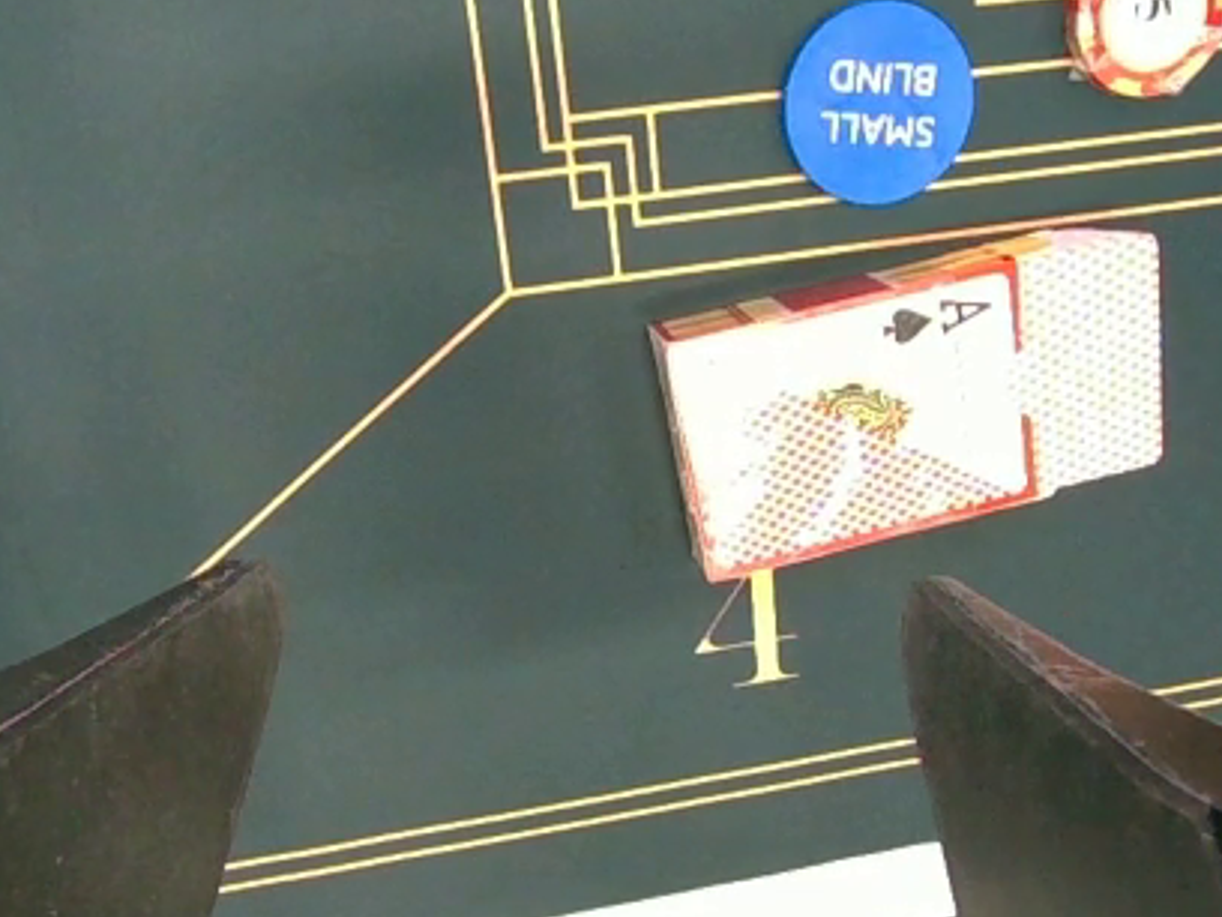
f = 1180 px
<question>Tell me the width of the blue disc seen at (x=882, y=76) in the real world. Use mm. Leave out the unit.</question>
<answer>48</answer>
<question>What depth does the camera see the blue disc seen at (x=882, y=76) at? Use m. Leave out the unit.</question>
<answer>0.29</answer>
